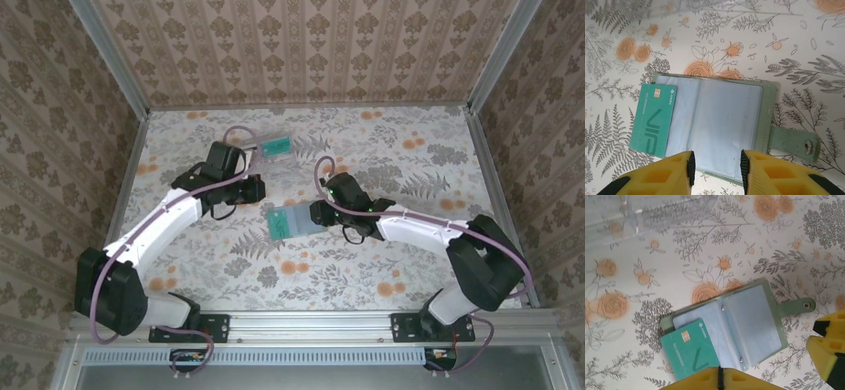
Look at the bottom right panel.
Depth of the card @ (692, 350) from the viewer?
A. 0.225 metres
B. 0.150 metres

A.

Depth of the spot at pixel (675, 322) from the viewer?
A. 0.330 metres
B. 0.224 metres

B.

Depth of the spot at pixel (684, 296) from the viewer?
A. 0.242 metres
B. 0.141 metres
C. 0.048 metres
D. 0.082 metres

A.

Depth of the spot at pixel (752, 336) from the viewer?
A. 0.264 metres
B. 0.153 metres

A.

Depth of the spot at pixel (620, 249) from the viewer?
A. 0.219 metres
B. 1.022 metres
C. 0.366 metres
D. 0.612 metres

A.

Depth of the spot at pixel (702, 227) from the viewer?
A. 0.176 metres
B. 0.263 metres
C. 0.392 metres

B.

